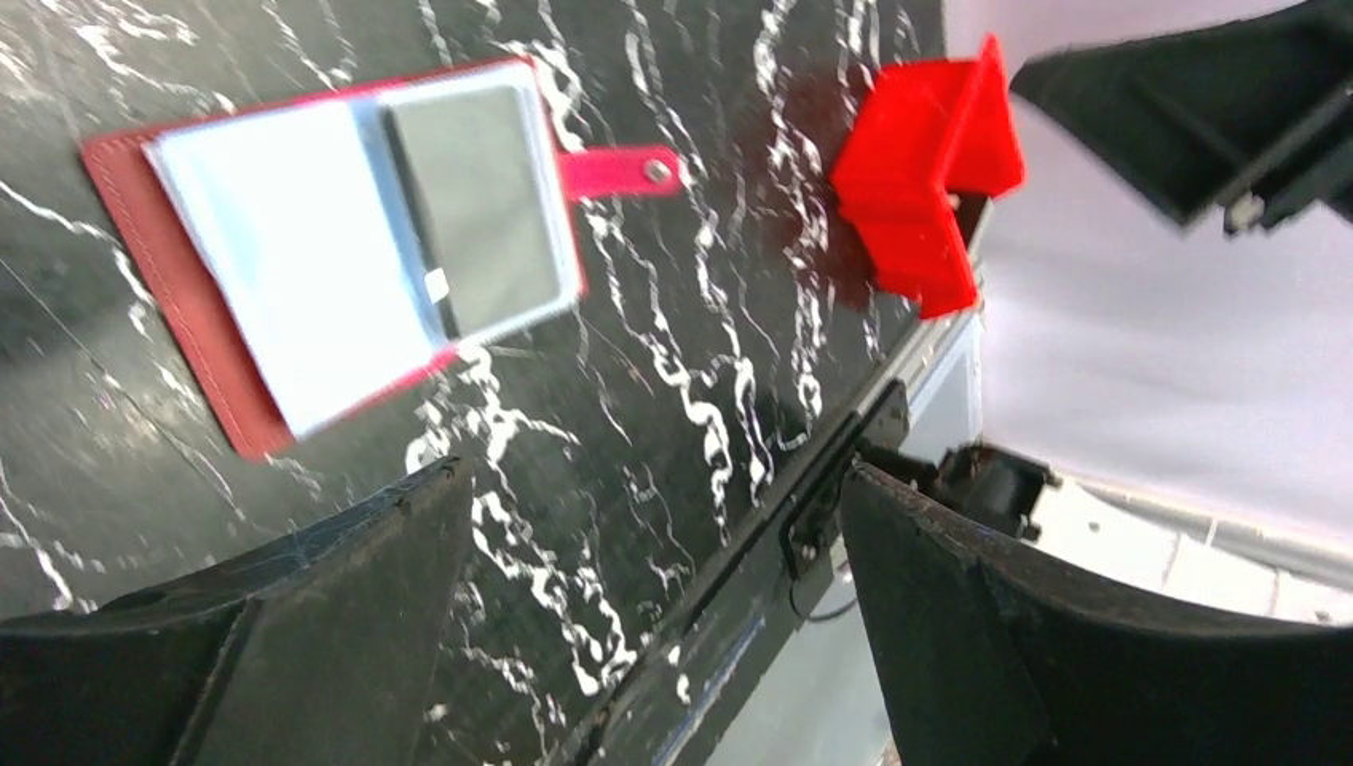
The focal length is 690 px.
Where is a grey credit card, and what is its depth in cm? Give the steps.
Location: (463, 136)
Opposite edges: (457, 92), (519, 323)
Apparent size = √((519 - 457)² + (323 - 92)²) = 239 px
True size ≈ 8.9 cm
Depth = focal length · true size / apparent size = 690 · 8.9 / 239 = 25.7 cm
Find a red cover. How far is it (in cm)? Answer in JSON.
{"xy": [608, 171], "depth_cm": 31.8}
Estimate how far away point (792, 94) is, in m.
0.42
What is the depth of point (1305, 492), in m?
0.65
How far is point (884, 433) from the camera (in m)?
0.62
